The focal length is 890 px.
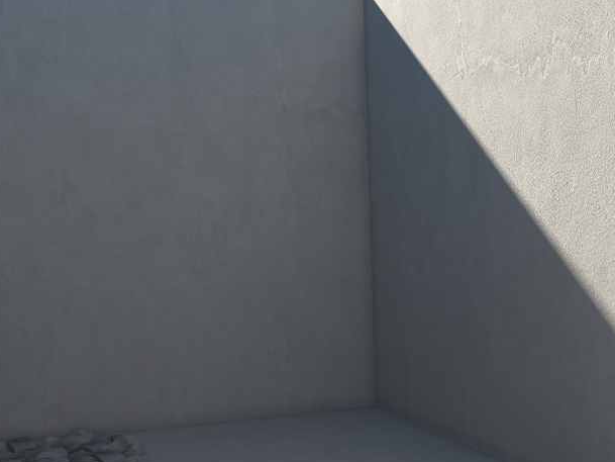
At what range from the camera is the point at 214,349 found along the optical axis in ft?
18.1

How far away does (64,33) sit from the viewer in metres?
5.25

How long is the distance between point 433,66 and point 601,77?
1.49m

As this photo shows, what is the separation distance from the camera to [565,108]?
12.4 feet

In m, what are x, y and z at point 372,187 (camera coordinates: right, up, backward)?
(0.42, 0.28, -5.80)

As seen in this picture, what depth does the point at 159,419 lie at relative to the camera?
212 inches

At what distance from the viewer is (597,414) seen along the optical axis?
3621 mm

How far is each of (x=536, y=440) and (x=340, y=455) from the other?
1.03m

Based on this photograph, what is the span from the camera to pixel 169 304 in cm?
542

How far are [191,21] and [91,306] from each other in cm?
182

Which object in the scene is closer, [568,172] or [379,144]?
[568,172]

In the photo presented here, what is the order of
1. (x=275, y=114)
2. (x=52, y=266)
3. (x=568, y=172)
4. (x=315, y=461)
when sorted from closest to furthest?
(x=568, y=172) → (x=315, y=461) → (x=52, y=266) → (x=275, y=114)

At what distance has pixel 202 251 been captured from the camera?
5.49 m

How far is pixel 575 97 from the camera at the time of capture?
3.71m

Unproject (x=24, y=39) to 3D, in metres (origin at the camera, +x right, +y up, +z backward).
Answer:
(-1.62, 1.09, -5.18)

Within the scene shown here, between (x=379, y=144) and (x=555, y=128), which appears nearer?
(x=555, y=128)

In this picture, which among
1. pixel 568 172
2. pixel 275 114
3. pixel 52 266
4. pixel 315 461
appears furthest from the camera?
pixel 275 114

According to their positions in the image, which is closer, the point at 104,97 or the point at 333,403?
the point at 104,97

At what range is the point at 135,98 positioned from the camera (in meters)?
5.38

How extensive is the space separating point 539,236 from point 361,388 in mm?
2197

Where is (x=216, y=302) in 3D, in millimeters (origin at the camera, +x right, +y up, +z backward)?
(-558, -442, -5513)

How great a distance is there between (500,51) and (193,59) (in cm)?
204

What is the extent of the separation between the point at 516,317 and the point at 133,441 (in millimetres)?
2200
